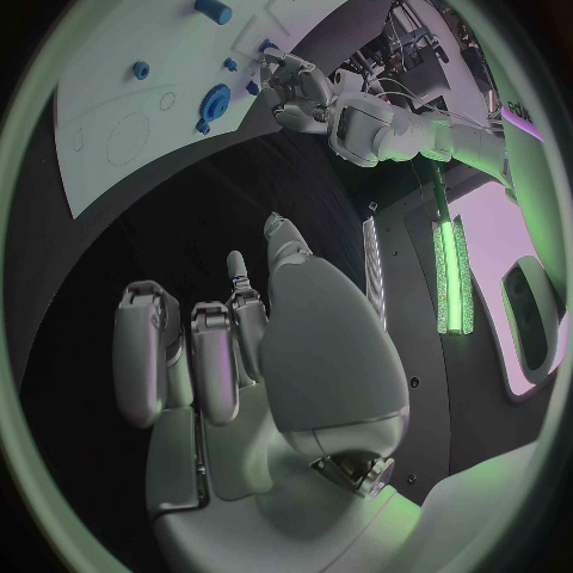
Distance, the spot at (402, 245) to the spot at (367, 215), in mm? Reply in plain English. The vector from the spot at (402, 245) to the spot at (367, 215) has a length of 1103 mm.
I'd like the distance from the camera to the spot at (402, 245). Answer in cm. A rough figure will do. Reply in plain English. The camera sees the spot at (402, 245) at a depth of 178 cm.
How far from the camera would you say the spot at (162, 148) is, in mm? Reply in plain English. The spot at (162, 148) has a depth from the camera of 175 mm.
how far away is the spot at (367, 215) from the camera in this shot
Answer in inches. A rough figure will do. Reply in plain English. Measured from the camera, the spot at (367, 215) is 106 in away.
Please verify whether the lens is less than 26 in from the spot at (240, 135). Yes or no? yes
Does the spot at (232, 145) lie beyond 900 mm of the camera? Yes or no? no
